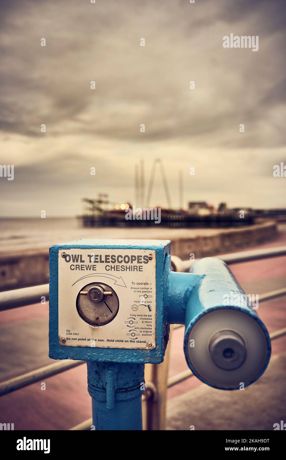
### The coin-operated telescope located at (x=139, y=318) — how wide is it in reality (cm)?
Approximately 34.6 centimeters

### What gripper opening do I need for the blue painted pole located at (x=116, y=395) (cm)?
Approximately 8.4 centimeters

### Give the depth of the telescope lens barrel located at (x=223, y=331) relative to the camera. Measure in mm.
Approximately 685 millimeters

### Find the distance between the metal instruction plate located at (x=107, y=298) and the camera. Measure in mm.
Approximately 784 millimeters

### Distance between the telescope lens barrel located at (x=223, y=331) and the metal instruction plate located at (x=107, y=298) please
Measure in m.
Approximately 0.193 meters

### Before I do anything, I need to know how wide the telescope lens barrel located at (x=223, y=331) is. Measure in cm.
Approximately 10.8 centimeters

